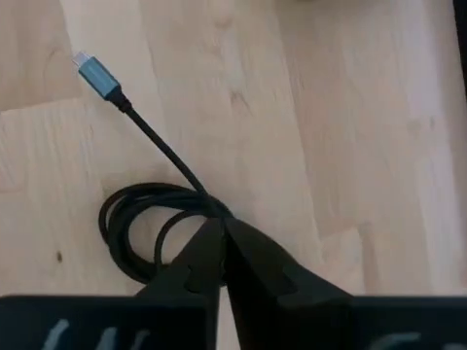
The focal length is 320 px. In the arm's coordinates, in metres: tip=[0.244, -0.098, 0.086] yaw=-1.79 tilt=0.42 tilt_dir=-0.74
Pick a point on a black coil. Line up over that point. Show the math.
Black coil: pixel (202, 199)
Where the gripper would land: (174, 207)
Gap right in the picture ~ 0.017 m
Gap up in the picture ~ 0.005 m
Picture right, in the arm's axes = (cos(yaw), sin(yaw)) = (cos(-1.79), sin(-1.79)) = (-0.217, -0.976)
Picture up, in the arm's axes = (-sin(yaw), cos(yaw)) = (0.976, -0.217)
Move = gap right * picture right + gap up * picture up = 0.017 * (-0.217, -0.976) + 0.005 * (0.976, -0.217) = (0.001, -0.018) m
Goal = tip + move = (0.244, -0.098) + (0.001, -0.018) = (0.245, -0.116) m
Distance to move = sqrt(0.001**2 + (-0.018)**2) = 0.018 m
Lined up before the move (within 0.02 m)? 0.018 < 0.02, so yes
